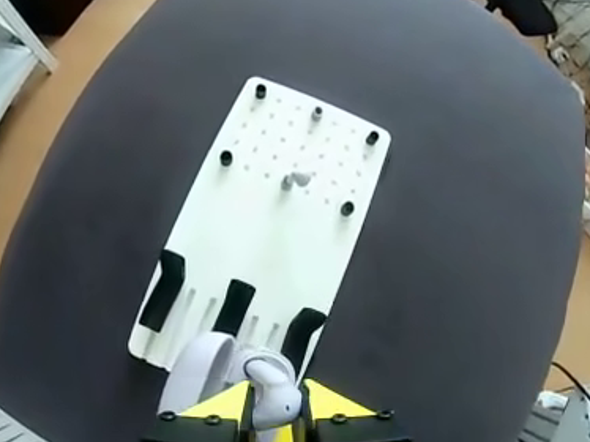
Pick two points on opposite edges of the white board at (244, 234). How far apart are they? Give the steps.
Real size ≈ 15.8 cm
Edge pixels: (183, 209), (341, 276)
Apparent size = √((341 − 183)² + (276 − 209)²) = 172 px
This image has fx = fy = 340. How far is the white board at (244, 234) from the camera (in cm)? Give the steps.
Depth = focal length × real size ÷ apparent size = 340 × 15.8 ÷ 172 = 31.2 cm
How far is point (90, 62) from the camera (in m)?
1.014
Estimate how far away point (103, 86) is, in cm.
29.7
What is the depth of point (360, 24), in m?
0.335
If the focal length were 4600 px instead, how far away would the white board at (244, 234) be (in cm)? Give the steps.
Depth = focal length × real size ÷ apparent size = 4600 × 15.8 ÷ 172 = 422.6 cm
